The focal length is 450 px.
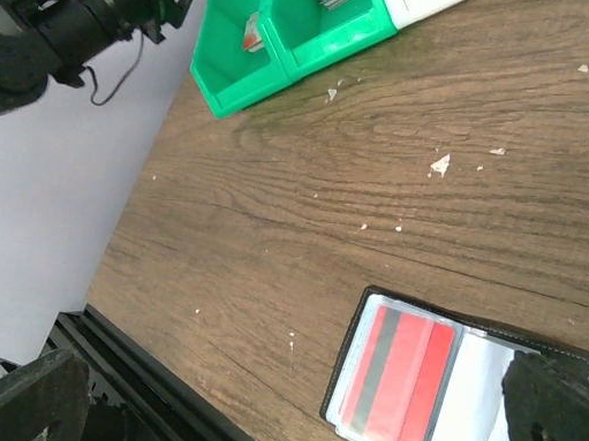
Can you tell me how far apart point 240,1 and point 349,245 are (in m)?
0.391

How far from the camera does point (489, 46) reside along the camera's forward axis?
359mm

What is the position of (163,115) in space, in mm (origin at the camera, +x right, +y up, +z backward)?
(-229, 183, -779)

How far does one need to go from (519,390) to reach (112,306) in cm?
59.5

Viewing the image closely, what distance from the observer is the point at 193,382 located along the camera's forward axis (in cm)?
44.3

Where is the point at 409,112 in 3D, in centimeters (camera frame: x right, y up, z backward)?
(9.9, 9.4, -38.8)

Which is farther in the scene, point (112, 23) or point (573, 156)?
point (112, 23)

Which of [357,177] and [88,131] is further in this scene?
[88,131]

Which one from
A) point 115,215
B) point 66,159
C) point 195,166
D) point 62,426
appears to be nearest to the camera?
point 62,426

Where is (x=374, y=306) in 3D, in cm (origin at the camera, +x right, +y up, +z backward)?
(5.7, -6.2, -32.4)

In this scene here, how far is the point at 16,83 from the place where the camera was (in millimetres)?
355

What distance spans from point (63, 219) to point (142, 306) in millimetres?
244

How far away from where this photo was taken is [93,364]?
57.6 centimetres

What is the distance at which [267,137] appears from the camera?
510 millimetres

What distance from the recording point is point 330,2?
1.664 feet

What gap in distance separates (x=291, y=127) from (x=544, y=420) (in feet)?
1.420

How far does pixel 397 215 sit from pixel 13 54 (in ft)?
1.094

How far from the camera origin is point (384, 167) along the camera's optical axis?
385 mm

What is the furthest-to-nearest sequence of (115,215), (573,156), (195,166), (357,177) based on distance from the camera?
(115,215) > (195,166) > (357,177) > (573,156)

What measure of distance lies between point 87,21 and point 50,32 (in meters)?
0.034

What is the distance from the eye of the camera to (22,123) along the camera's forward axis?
0.636 meters

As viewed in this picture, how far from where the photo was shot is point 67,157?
683mm

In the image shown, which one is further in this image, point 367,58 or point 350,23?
point 367,58
